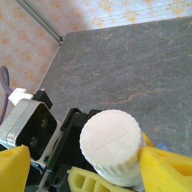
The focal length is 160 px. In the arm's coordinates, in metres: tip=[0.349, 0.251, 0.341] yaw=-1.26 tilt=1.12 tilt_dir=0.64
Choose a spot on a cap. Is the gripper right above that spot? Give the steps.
Cap: pixel (112, 140)
Going straight down, the gripper lands at: (85, 154)
Gap right in the picture ≈ 0.017 m
Gap up in the picture ≈ 0.006 m
Picture right, in the arm's axes = (cos(yaw), sin(yaw)) = (cos(-1.26), sin(-1.26)) = (0.306, -0.952)
Picture up, in the arm's axes = (-sin(yaw), cos(yaw)) = (0.952, 0.306)
Move = gap right × picture right + gap up × picture up = 0.017 × (0.306, -0.952) + 0.006 × (0.952, 0.306) = (0.011, -0.014) m
Goal = tip + move = (0.349, 0.251) + (0.011, -0.014) = (0.360, 0.237) m
Length of the move = √(0.011² + (-0.014)²) = 0.018 m
Lined up (within 0.02 m)? 0.018 < 0.02, so yes
